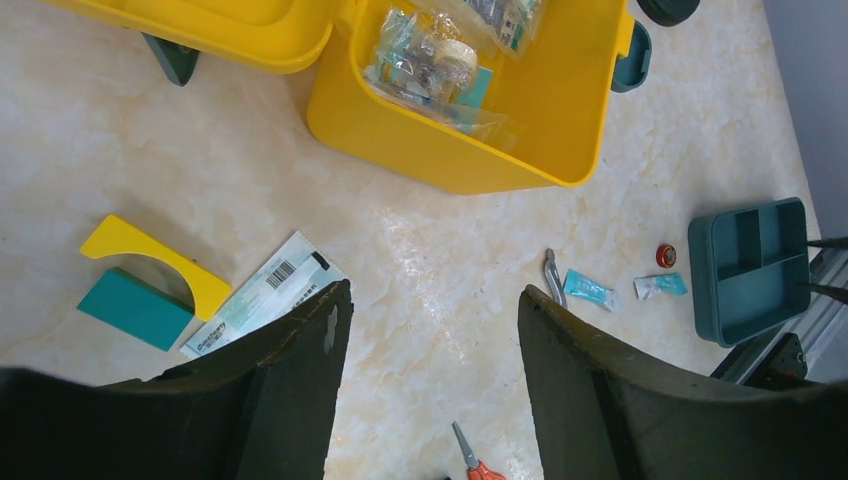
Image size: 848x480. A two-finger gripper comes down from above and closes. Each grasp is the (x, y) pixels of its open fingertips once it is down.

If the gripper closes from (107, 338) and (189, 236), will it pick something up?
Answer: Yes

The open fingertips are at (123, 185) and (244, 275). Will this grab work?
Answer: No

